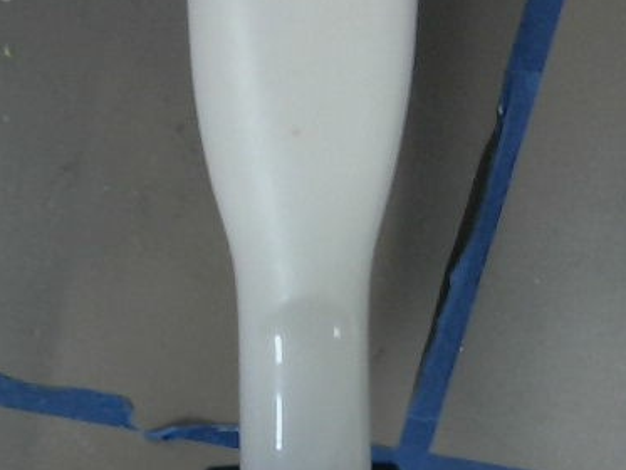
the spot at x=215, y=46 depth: 12.2 cm
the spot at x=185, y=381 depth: 22.0 cm
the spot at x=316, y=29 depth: 12.2 cm
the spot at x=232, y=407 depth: 22.4 cm
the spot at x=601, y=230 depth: 22.7 cm
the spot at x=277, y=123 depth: 12.3 cm
